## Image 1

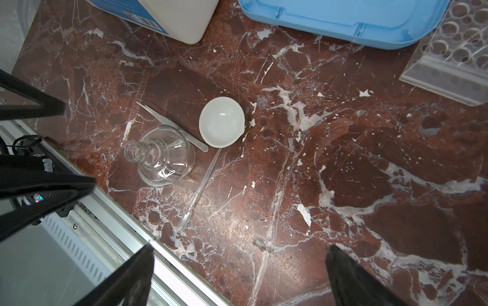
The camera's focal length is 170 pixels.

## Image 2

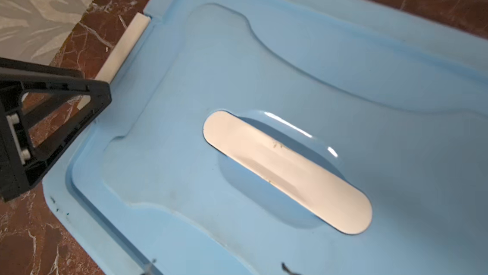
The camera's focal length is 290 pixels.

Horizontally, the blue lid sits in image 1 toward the right.
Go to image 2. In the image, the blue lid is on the right.
